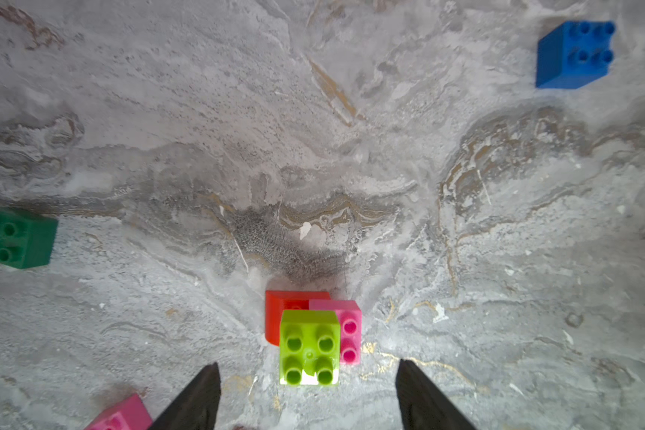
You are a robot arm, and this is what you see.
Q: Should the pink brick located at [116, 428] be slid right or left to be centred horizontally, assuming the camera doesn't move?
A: Right.
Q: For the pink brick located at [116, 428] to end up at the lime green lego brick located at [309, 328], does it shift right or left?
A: Right.
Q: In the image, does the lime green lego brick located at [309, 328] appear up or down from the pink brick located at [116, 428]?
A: Up.
